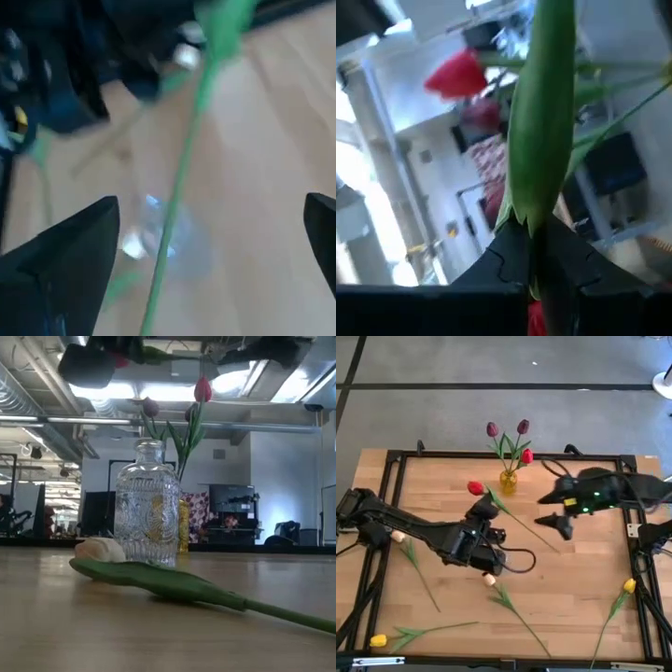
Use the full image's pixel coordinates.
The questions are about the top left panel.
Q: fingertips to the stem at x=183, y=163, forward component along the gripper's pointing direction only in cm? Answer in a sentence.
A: Projected onto the approach axis, the distance from the fingertips to the stem at x=183, y=163 comes to 36.7cm.
